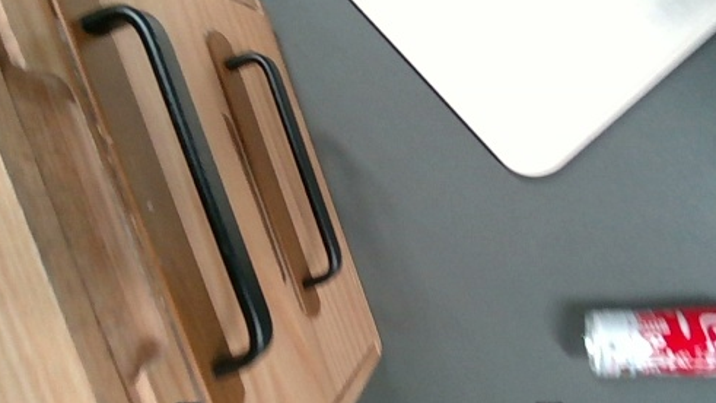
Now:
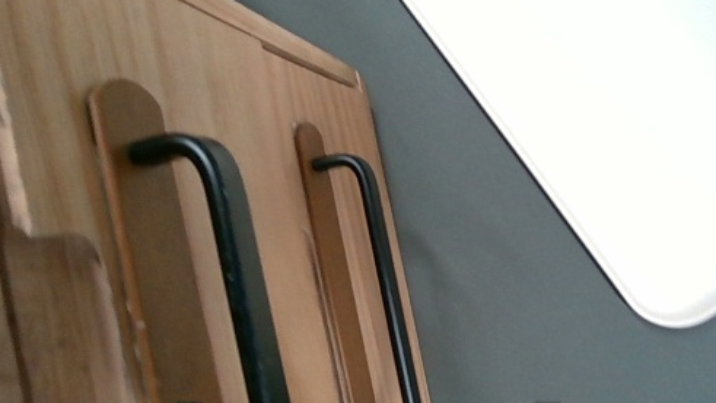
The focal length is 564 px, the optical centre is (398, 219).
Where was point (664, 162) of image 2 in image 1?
[516, 43]
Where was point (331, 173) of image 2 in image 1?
[242, 71]
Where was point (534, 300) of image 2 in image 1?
[429, 172]
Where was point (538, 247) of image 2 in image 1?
[427, 128]
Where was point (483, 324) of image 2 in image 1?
[391, 200]
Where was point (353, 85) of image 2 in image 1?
[254, 8]
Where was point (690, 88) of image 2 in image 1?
out of view
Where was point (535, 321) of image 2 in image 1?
[433, 190]
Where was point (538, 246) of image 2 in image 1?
[427, 127]
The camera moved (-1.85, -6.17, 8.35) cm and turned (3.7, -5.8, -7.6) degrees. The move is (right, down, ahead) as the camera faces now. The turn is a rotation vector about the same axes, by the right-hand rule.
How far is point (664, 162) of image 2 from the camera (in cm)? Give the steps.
Same point in image 1: (516, 43)
Lens distortion: small
With the camera's turn undone = (516, 43) rotated by (-3.7, 5.8, 7.6) degrees = (595, 99)
Parallax in x = 595 − 664 = -69 px
Pixels from centre = 595 − 398 = 197 px
Depth = (focal length × move right − pixels from centre × move ahead) / parallax = (564 × (-1.85) − 197 × 8.35) / (-69) = (-1043.4 − 1644.95) / (-69) = -2688.35 / (-69) = 39.0 cm
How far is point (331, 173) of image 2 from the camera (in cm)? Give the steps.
Same point in image 1: (242, 71)
Lens distortion: small
With the camera's turn undone = (242, 71) rotated by (-3.7, 5.8, 7.6) degrees = (321, 97)
Parallax in y = 97 − 173 = -76 px
Pixels from centre = 97 − 219 = -122 px
Depth = (focal length × move down − pixels from centre × move ahead) / parallax = (564 × (-6.17) − (-122) × 8.35) / (-76) = (-3479.88 − (-1018.7)) / (-76) = -2461.18 / (-76) = 32.4 cm
